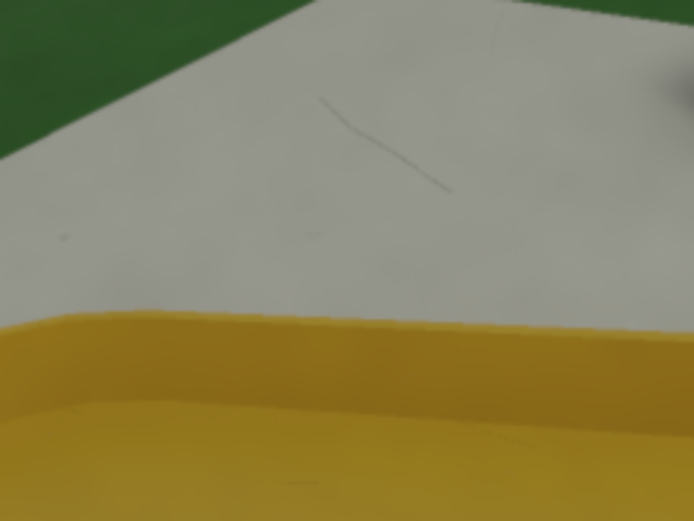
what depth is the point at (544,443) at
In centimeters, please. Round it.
Approx. 25 cm
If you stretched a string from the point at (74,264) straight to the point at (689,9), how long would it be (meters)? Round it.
Approx. 0.19 m
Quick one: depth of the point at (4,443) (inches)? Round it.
Approx. 11 in
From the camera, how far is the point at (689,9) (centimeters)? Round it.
Approx. 43 cm
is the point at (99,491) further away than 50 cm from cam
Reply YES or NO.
NO
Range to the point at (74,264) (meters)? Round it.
Approx. 0.35 m
